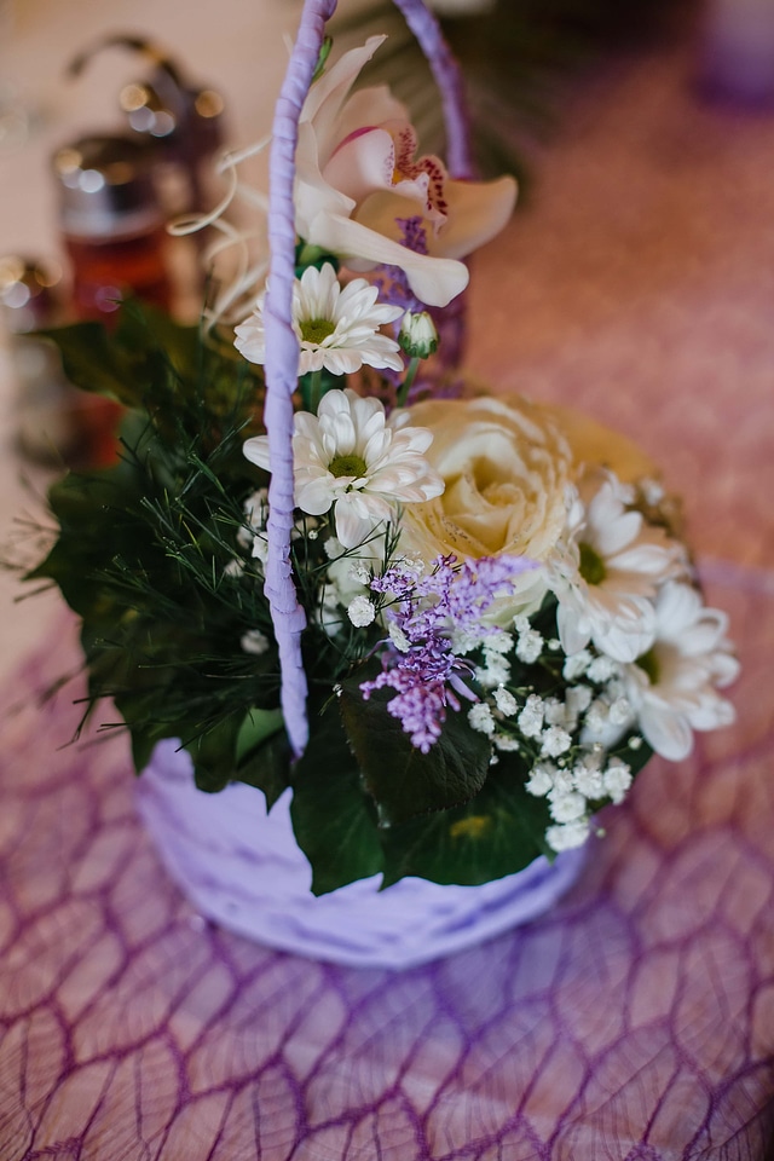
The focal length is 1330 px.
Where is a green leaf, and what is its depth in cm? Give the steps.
Pixel: (334, 808)
Edges: (322, 714), (341, 885)
Apparent size = √((341 - 322)² + (885 - 714)²) = 172 px
True size ≈ 5.1 cm
Depth = focal length × true size / apparent size = 1330 × 5.1 / 172 = 39.4 cm
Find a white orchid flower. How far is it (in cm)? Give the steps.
Pixel: (387, 186)
Edges: (307, 94), (467, 281)
Apparent size = √((467 - 307)² + (281 - 94)²) = 246 px
True size ≈ 7.1 cm
Depth = focal length × true size / apparent size = 1330 × 7.1 / 246 = 38.4 cm
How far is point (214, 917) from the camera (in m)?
0.47
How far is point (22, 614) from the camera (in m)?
0.61
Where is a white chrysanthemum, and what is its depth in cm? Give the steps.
Pixel: (356, 462)
Edges: (247, 440), (443, 486)
Apparent size = √((443 - 247)² + (486 - 440)²) = 201 px
True size ≈ 5.5 cm
Depth = focal length × true size / apparent size = 1330 × 5.5 / 201 = 36.4 cm
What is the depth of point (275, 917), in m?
0.45
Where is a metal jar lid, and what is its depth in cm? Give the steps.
Pixel: (105, 188)
Edges: (73, 143), (138, 234)
Apparent size = √((138 - 73)² + (234 - 143)²) = 112 px
True size ≈ 5.8 cm
Depth = focal length × true size / apparent size = 1330 × 5.8 / 112 = 68.9 cm
